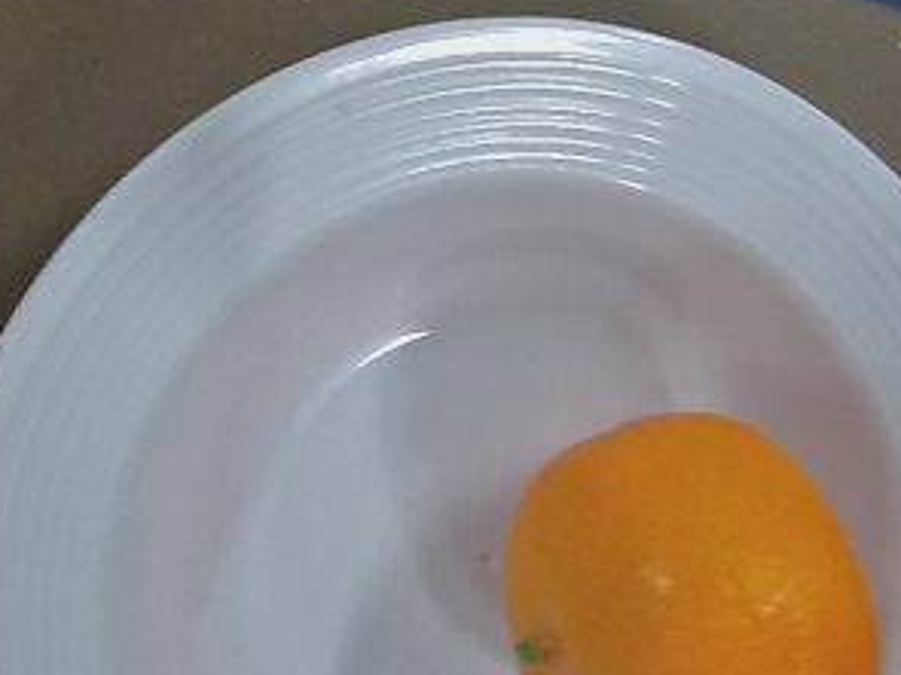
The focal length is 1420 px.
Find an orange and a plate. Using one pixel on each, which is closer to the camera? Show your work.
Orange: at (691, 624), depth: about 24.8 cm
Plate: at (462, 245), depth: about 28.0 cm
Comparison: 24.8 < 28.0
Closer: orange
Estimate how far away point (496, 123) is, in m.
0.270
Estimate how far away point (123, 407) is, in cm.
26.5
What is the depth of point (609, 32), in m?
0.270
